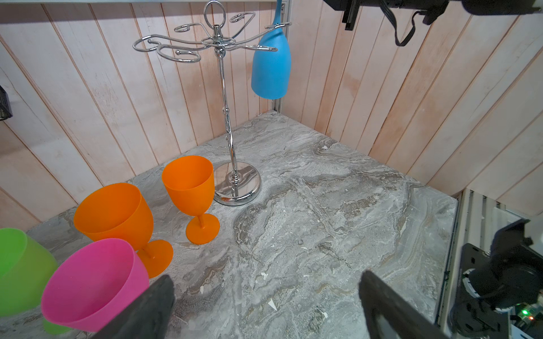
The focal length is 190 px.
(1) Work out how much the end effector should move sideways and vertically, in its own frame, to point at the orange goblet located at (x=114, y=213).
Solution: 246 millimeters left, 105 millimeters down
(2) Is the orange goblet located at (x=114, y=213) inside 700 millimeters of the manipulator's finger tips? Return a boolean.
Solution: true
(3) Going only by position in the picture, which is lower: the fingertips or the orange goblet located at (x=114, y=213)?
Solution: the fingertips
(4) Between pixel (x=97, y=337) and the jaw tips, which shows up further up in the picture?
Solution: the jaw tips
